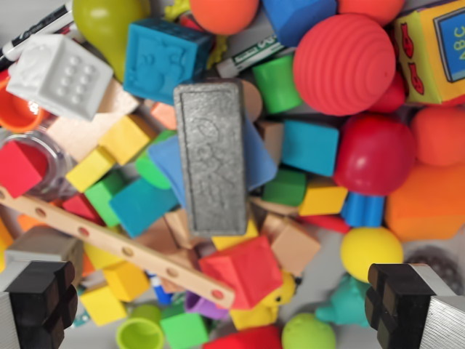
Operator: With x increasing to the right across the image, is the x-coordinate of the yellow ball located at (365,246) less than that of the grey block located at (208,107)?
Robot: No.
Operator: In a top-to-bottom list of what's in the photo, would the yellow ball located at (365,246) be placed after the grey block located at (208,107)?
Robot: Yes.
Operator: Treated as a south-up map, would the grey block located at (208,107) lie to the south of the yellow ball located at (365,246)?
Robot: Yes.
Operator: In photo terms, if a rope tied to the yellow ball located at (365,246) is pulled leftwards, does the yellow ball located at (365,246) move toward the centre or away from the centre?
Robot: Toward the centre.
